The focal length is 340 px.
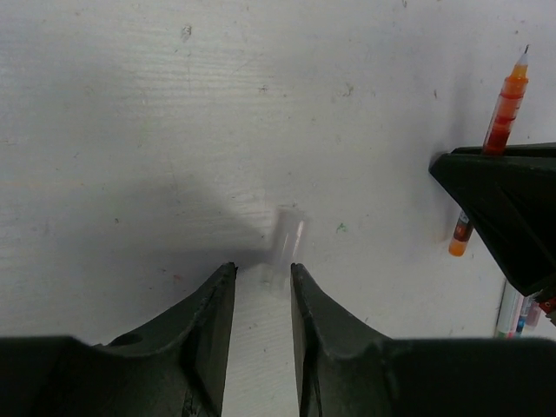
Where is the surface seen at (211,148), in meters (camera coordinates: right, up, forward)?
(-0.028, 0.025, 0.133)

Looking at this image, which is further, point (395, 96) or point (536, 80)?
point (536, 80)

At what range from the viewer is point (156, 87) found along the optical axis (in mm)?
118

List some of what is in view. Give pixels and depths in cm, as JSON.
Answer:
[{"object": "small translucent cap", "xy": [286, 235], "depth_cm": 16.2}]

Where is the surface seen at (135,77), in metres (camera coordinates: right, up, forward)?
(-0.050, 0.045, 0.114)

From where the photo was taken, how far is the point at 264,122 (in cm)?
14.0

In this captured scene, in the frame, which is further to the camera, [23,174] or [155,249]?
[155,249]

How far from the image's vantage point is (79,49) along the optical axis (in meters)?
0.104

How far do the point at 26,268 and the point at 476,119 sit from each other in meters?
0.237

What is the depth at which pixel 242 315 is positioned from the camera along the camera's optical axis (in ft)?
0.536

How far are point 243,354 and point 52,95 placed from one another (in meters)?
0.137

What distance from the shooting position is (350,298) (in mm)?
196

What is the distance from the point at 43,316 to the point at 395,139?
0.570 ft

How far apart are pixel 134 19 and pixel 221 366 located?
11.5cm

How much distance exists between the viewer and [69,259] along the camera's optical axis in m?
0.120

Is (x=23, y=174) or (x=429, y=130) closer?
(x=23, y=174)

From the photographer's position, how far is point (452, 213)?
21.9 cm

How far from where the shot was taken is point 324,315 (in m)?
0.088
